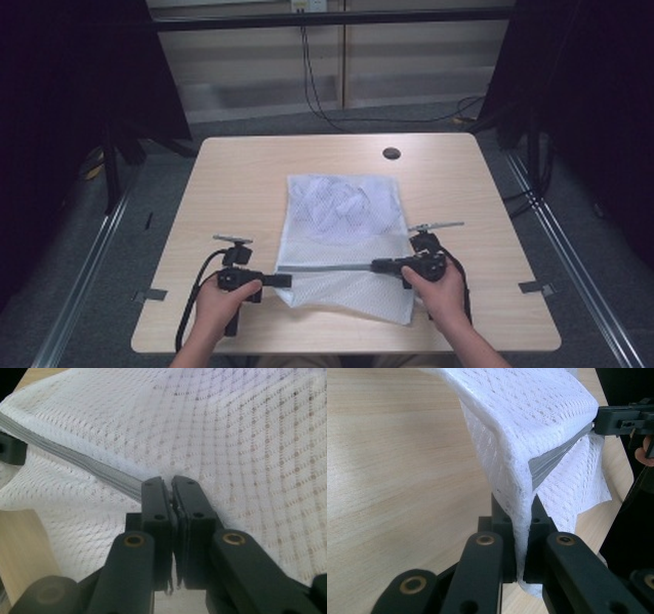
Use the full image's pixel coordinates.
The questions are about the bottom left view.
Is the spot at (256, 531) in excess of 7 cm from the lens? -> yes
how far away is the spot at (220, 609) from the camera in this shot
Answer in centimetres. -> 6.8 cm
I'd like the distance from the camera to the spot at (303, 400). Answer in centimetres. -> 13.0 cm
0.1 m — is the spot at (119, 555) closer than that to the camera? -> yes
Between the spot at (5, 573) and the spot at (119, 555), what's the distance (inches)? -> 9.9 in
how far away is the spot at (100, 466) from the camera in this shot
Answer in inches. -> 5.6 in
